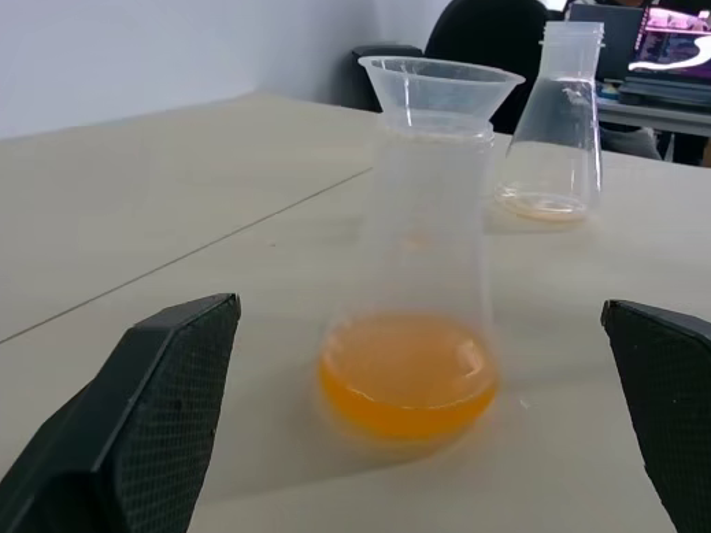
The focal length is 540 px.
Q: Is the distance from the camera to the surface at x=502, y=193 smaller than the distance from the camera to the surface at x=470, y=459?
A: No.
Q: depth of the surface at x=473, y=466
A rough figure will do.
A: Along the camera's viewing axis, the surface at x=473, y=466 is 21 cm out.
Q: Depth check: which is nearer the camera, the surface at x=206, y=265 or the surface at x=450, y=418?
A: Of the surface at x=206, y=265 and the surface at x=450, y=418, the one in front from the camera's view is the surface at x=450, y=418.
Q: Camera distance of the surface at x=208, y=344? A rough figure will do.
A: The distance between the lens and the surface at x=208, y=344 is 9 cm.
